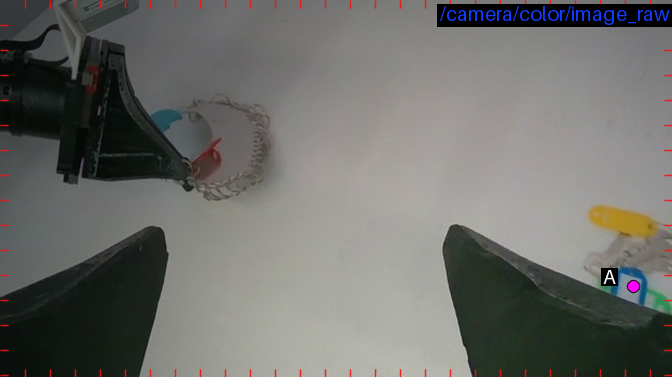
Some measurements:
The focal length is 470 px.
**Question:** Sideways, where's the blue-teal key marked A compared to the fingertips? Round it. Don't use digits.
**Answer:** Right: ten inches.

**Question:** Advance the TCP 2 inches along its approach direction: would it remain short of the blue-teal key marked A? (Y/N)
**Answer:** Y.

